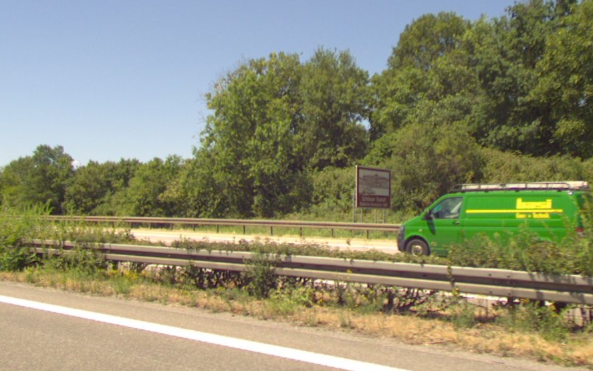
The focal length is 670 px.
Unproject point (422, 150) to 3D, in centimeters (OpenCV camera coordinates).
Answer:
(633, -172, 3398)

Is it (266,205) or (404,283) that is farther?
(266,205)

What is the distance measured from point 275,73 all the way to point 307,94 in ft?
17.9

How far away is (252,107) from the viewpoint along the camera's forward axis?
1835 inches

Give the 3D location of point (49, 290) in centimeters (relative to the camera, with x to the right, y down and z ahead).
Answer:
(-439, 181, 1166)

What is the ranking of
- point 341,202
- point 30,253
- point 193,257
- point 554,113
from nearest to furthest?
point 193,257 < point 30,253 < point 554,113 < point 341,202

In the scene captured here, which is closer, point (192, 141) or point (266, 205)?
point (266, 205)

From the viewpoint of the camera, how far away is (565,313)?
6850 millimetres

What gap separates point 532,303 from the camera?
7.76 metres

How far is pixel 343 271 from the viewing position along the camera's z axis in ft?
30.0

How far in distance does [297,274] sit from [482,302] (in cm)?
284

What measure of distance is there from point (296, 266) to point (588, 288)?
13.1 feet

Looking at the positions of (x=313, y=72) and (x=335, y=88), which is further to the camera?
(x=313, y=72)

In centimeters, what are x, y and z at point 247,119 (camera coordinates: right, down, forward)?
(-334, -436, 4542)

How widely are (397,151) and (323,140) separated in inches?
366

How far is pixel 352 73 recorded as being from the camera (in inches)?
2080

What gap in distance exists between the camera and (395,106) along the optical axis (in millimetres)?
44965

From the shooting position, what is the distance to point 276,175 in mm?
42271

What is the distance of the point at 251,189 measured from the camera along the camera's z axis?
45184mm

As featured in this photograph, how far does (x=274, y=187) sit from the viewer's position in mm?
44956

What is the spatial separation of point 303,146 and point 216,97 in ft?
29.5

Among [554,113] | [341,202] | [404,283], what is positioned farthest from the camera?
[341,202]

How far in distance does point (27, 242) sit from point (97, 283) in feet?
10.5
